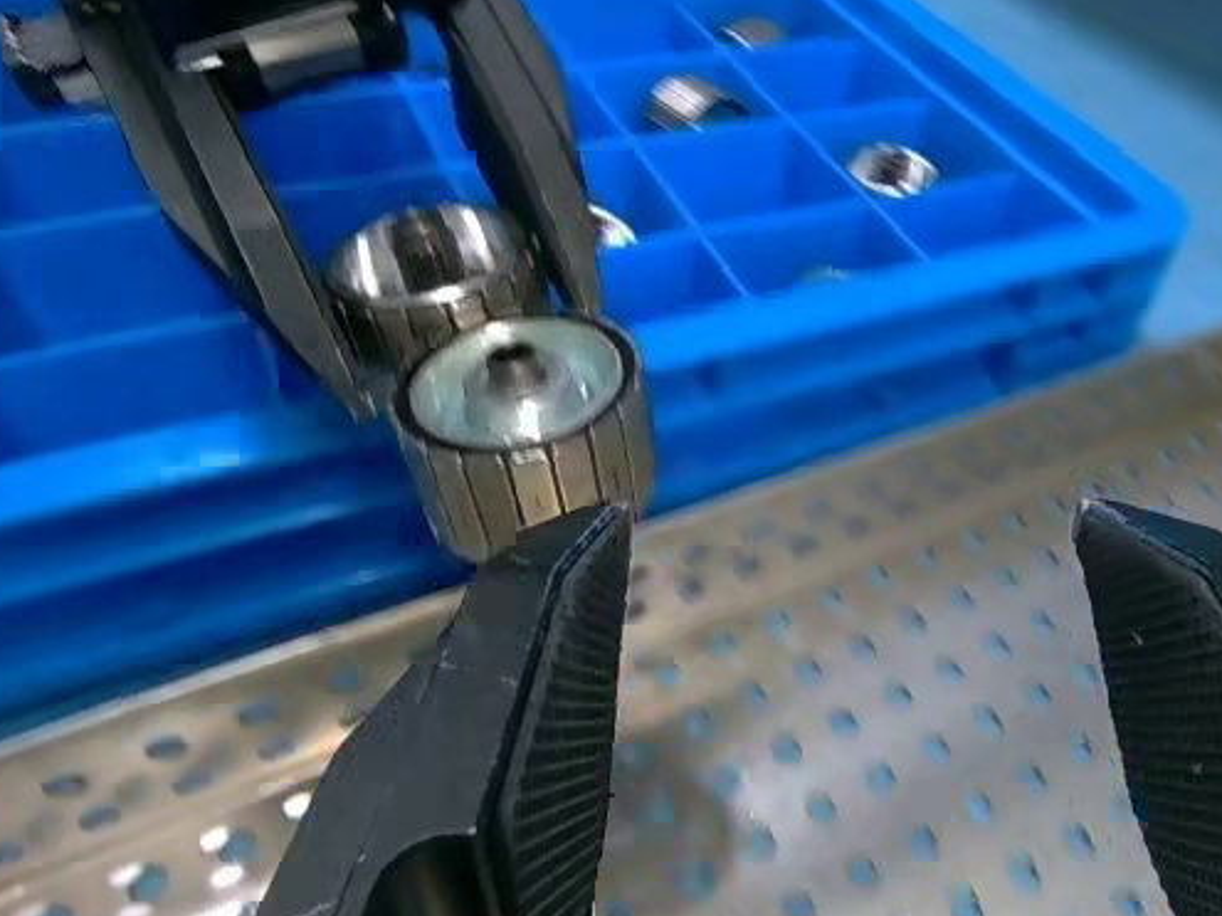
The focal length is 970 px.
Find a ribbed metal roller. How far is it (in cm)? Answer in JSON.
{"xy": [524, 416], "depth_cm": 13.4}
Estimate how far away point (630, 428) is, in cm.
13.7
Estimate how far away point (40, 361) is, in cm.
20.2
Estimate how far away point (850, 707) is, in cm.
21.3
